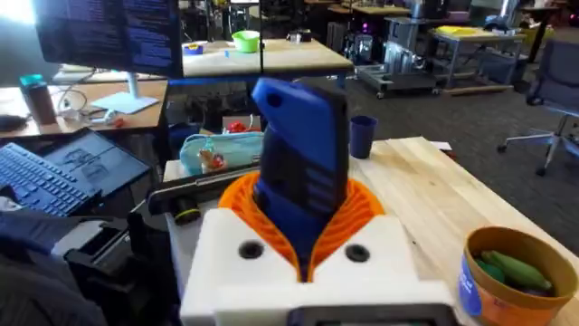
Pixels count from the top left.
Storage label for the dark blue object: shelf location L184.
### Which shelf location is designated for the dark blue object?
L184

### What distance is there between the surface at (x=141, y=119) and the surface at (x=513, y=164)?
287 centimetres.

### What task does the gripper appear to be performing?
The gripper appears to be holding a dark blue object above a wooden table.

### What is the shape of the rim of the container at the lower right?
Round

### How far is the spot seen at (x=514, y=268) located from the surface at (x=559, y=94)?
266 centimetres.

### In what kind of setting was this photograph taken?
It was taken in an indoor workspace with several tables and computer equipment.

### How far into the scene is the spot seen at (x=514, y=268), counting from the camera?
49 centimetres.

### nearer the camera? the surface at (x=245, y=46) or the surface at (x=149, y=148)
The surface at (x=149, y=148).

